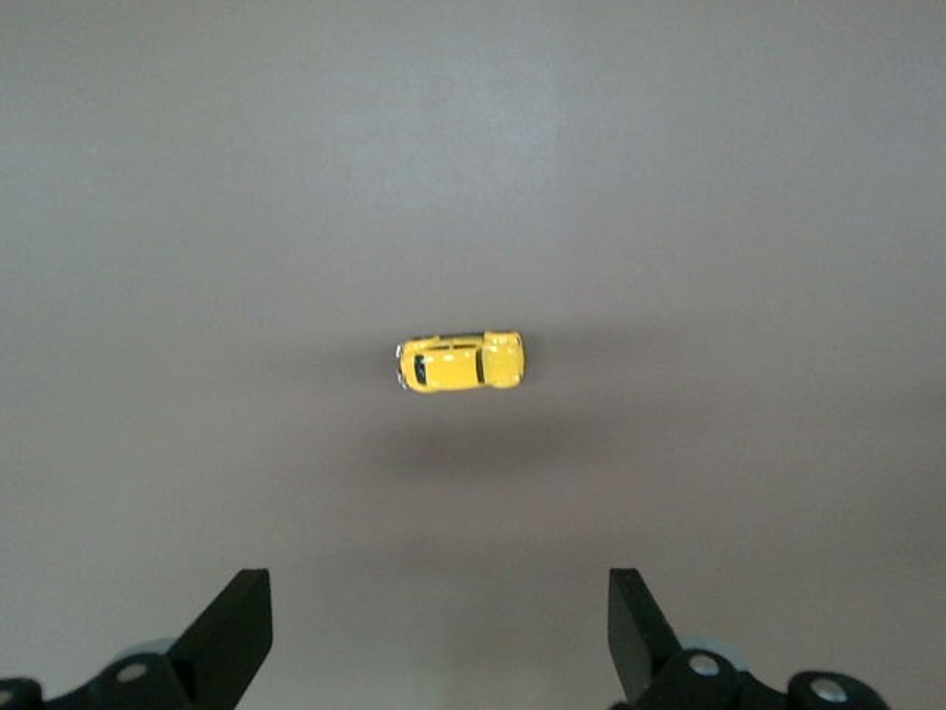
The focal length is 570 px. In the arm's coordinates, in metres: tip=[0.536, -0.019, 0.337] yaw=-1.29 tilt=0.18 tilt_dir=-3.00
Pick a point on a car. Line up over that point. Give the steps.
Car: pixel (460, 363)
Spot straight below the gripper: (474, 328)
Offset right in the image ≈ -0.011 m
Offset up in the image ≈ -0.022 m
Image right, in the arm's axes = (cos(yaw), sin(yaw)) = (cos(-1.29), sin(-1.29)) = (0.277, -0.961)
Image up, in the arm's axes = (-sin(yaw), cos(yaw)) = (0.961, 0.277)
Move = offset right · image right + offset up · image up = -0.011 · (0.277, -0.961) + (-0.022) · (0.961, 0.277) = (-0.024, 0.004) m
Target = tip + move = (0.536, -0.019) + (-0.024, 0.004) = (0.512, -0.015) m
Length of the move = √((-0.024)² + 0.004²) = 0.024 m
Lined up already (within 0.02 m)? 0.024 ≥ 0.02, so no
